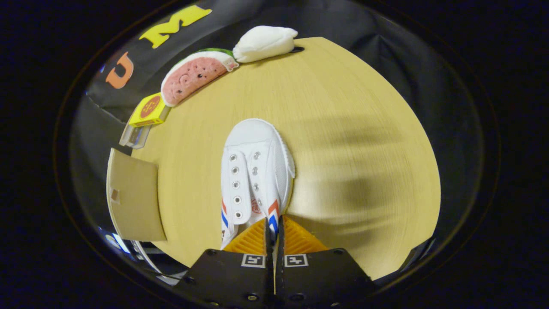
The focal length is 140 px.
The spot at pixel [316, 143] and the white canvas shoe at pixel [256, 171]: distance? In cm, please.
It's about 8.7 centimetres.
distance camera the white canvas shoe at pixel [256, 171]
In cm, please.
It's about 15.0 centimetres away.
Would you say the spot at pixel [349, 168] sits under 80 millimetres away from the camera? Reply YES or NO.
NO
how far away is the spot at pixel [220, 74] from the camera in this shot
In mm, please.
Estimated at 322 millimetres.
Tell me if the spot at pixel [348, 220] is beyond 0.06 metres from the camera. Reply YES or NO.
YES
